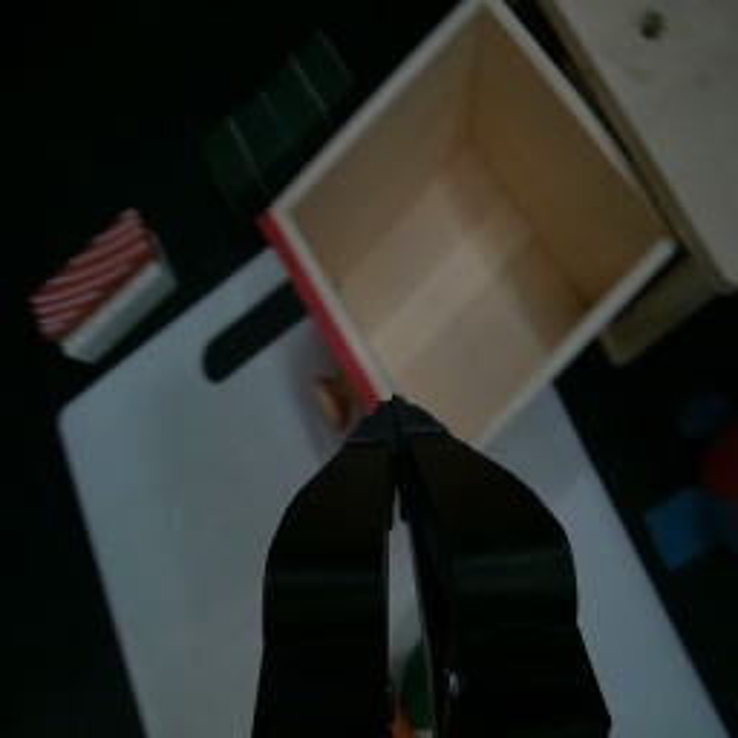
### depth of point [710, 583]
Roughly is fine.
23 cm

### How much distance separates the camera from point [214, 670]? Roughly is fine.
25 cm

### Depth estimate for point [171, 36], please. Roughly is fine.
33 cm

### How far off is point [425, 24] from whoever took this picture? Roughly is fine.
30 cm

